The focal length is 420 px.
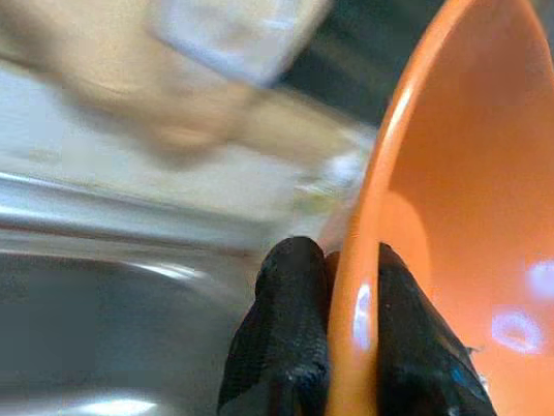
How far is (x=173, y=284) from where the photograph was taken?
37.8 cm

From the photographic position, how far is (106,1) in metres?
0.335

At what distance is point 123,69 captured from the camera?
0.360 metres

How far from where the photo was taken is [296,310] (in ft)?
0.210

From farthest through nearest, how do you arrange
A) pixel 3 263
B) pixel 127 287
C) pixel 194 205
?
pixel 194 205, pixel 127 287, pixel 3 263

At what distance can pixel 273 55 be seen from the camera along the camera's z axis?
1.308 feet

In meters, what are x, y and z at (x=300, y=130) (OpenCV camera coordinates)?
(0.030, -0.096, 0.526)

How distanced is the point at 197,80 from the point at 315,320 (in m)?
0.363

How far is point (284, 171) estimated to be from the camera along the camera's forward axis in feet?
1.713

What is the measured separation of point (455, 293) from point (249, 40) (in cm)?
29.6

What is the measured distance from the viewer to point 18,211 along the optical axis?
0.345m

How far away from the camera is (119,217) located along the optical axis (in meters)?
0.405

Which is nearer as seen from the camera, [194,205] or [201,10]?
[201,10]

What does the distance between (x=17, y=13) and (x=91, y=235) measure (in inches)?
7.07

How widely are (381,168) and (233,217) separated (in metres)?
0.443

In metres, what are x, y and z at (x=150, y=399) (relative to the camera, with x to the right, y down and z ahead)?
(-0.122, 0.186, 0.405)

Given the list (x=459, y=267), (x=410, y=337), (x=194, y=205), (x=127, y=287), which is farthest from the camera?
(x=194, y=205)

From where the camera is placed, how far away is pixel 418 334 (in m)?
0.060

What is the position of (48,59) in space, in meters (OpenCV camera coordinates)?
(-0.178, -0.115, 0.336)

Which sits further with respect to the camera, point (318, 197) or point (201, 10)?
point (318, 197)

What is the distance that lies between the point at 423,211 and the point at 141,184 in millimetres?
331

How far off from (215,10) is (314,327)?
0.349 meters

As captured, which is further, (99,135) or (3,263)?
(99,135)
